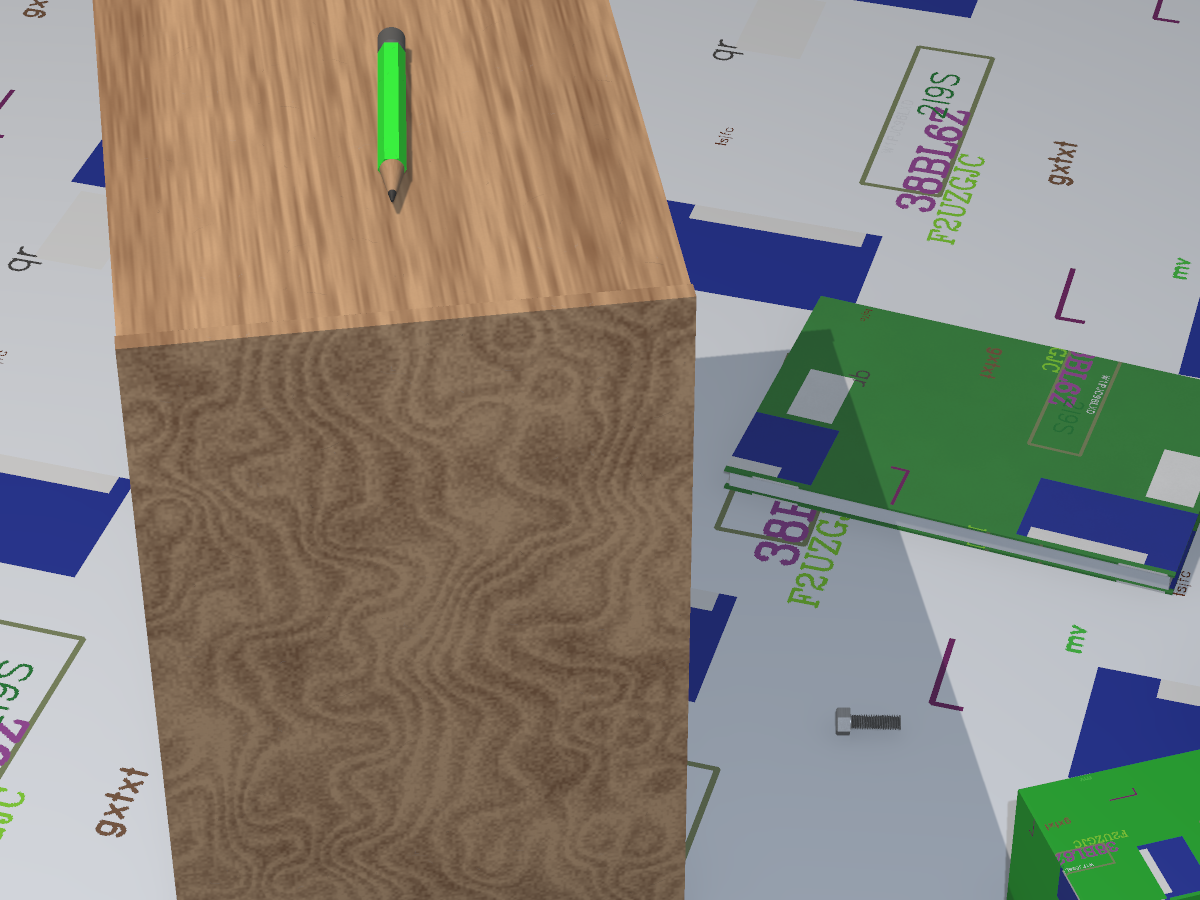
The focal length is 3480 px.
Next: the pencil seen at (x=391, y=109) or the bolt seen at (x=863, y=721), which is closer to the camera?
the pencil

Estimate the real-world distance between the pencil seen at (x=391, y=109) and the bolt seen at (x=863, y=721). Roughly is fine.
32 cm

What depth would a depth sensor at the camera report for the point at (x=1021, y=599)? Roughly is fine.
137 cm

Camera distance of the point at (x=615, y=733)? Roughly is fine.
118 cm

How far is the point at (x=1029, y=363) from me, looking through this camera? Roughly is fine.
147 cm

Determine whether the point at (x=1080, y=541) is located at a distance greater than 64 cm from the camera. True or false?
true

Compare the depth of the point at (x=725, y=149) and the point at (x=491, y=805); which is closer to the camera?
the point at (x=491, y=805)

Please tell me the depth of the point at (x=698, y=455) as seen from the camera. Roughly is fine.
144 cm

